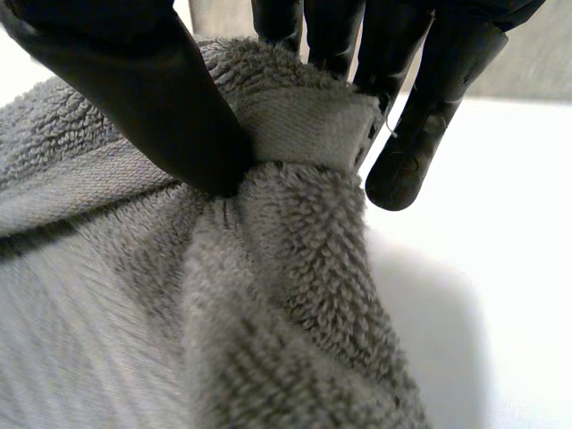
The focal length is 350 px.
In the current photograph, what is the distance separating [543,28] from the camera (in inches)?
19.32

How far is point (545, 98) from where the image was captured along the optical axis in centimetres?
52.2

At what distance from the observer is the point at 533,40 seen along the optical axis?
0.502 meters

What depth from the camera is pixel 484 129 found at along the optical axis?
16.42 inches

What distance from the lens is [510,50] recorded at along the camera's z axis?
52.0 centimetres

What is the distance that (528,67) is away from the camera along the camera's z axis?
51.7 cm

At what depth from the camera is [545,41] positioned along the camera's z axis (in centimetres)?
49.5
